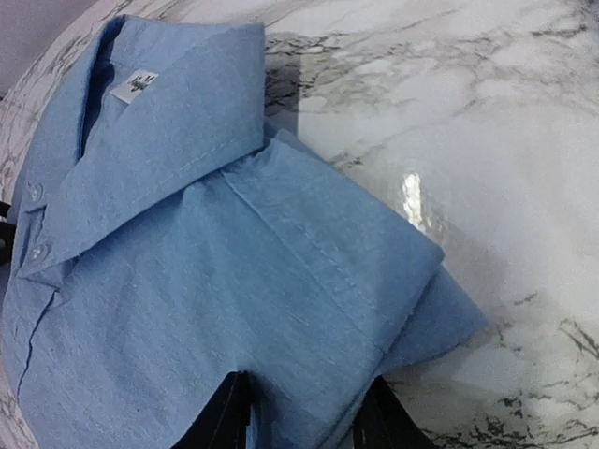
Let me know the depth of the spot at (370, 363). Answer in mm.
Roughly 80 millimetres.
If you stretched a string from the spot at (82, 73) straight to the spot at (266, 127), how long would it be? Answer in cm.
Around 12.7 centimetres, point to point.
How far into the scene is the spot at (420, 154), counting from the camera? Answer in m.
About 0.102 metres from the camera.
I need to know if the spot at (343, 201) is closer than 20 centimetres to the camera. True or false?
true
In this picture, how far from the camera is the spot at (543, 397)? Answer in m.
Its depth is about 0.069 metres.
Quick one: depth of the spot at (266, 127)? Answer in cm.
Looks like 11.0 centimetres.
